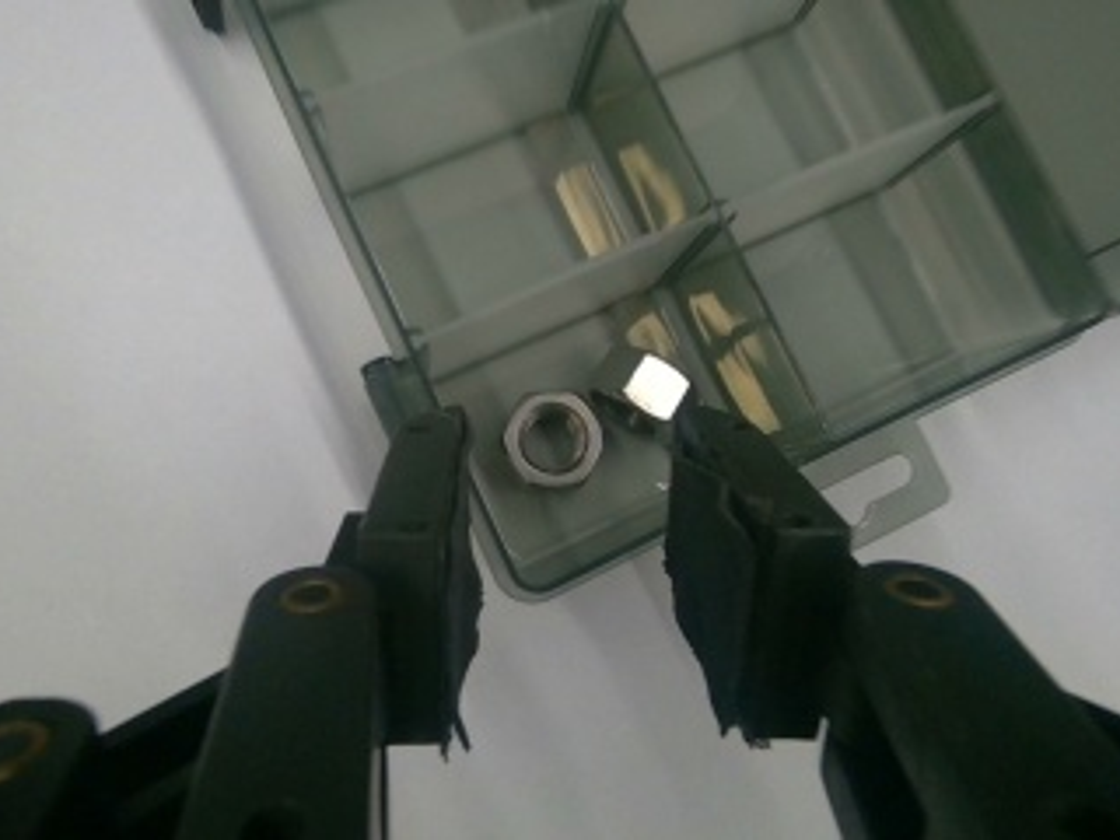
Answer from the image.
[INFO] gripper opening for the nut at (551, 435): 2 centimetres
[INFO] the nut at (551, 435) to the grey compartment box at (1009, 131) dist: 11 centimetres
